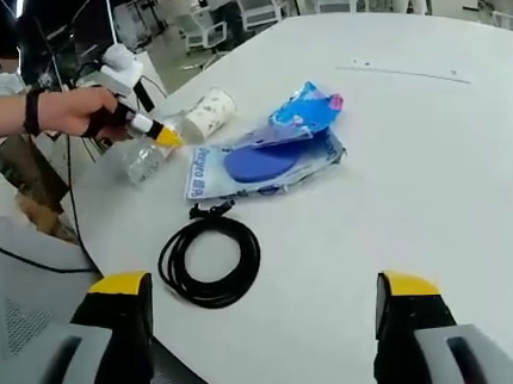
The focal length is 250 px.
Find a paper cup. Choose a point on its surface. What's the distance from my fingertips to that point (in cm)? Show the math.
Where the fingertips would meet: pixel (278, 266), depth ≈ 12.8 cm
Paper cup: pixel (215, 110), depth ≈ 40.9 cm
Forward = object depth - fingertip depth = 40.9 - 12.8 = 28.1 cm
Right of the fingertips ≈ -8.1 cm
Down from the fingertips ≈ -14.4 cm
Distance = √(forward² + right² + down²) = √(28.1² + (-8.1)² + (-14.4)²) = 32.6 cm
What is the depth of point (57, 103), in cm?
26.9
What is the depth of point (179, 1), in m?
4.261
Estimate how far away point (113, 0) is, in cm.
384.1
